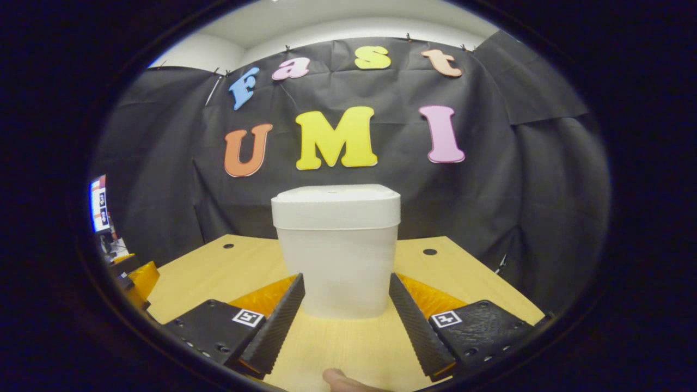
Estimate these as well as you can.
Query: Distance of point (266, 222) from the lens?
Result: about 762 millimeters
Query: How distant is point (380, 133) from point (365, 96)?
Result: about 229 millimeters
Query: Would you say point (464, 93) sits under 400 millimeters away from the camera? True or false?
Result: false
